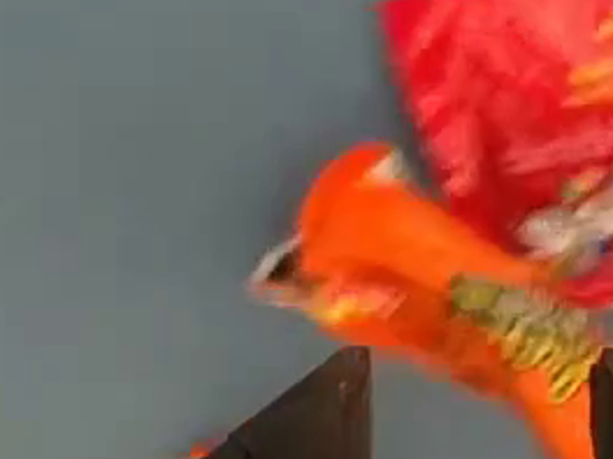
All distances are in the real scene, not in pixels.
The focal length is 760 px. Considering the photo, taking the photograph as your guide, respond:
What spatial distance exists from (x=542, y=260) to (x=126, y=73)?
0.237ft

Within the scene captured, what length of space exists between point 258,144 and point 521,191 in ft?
0.143

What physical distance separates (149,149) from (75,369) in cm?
4.2

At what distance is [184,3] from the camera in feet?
0.374

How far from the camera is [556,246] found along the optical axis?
0.398 ft

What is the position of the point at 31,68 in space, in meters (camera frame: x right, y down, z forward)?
(-0.039, -0.023, 0.115)

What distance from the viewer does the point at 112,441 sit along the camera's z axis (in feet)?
0.469

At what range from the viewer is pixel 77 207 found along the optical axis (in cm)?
12.4

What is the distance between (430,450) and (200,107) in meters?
0.086

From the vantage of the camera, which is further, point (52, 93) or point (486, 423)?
point (486, 423)

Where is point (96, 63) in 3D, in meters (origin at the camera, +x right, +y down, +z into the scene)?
(-0.030, -0.024, 0.116)

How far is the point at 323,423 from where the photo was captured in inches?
3.08

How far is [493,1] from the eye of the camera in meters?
0.113

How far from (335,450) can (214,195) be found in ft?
0.202

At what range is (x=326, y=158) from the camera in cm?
12.7

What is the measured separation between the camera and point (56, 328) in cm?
13.2

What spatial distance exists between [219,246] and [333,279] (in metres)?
0.023

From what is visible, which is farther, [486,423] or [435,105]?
[486,423]

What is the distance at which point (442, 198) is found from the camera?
5.02 inches

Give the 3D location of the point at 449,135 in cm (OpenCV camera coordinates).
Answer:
(2.3, -1.5, 12.0)
